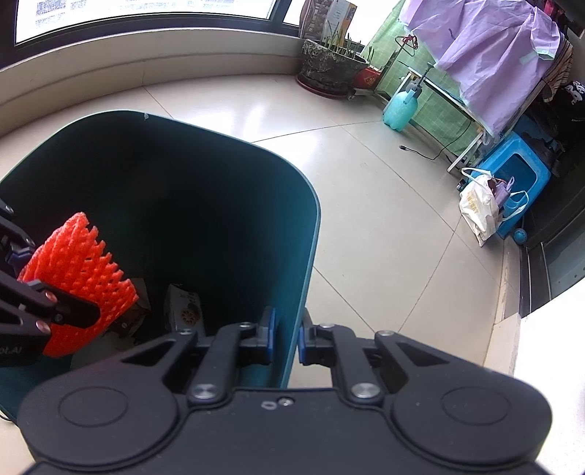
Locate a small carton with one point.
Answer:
(185, 311)

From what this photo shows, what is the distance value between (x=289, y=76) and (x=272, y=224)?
1.181 m

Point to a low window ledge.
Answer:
[110,51]

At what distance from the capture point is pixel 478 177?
2.704 feet

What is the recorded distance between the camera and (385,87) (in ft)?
3.977

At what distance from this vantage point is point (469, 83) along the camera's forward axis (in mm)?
735

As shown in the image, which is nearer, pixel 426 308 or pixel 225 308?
pixel 225 308

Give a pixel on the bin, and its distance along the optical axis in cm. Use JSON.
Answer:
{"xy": [256, 219], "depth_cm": 20.2}

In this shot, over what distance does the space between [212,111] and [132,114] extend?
1.992ft

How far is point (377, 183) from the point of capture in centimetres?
74.1

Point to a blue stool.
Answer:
[519,172]

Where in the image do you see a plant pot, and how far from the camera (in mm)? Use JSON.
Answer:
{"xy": [329, 66], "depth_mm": 931}

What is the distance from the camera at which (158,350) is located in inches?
2.84

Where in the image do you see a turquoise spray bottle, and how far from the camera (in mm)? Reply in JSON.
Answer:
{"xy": [400, 106], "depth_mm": 1011}

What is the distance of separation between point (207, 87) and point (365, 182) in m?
0.605

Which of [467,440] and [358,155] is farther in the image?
[358,155]

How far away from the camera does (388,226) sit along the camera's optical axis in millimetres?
638

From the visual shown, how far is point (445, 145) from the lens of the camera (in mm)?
1256

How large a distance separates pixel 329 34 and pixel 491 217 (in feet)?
3.786

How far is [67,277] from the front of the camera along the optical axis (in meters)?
0.099

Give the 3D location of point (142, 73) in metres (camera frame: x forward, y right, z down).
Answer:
(0.627, -0.470, -0.558)

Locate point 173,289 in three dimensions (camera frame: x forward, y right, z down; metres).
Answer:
(0.288, -0.133, 0.047)

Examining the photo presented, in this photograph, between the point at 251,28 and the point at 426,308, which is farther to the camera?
the point at 251,28
